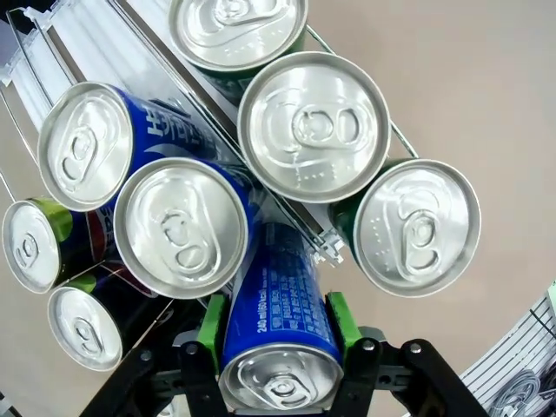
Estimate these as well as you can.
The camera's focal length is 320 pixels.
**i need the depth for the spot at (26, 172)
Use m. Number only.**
0.249

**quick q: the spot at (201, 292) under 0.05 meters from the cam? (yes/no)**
no

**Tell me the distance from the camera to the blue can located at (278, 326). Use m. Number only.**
0.104

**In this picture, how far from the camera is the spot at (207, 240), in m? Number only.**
0.109

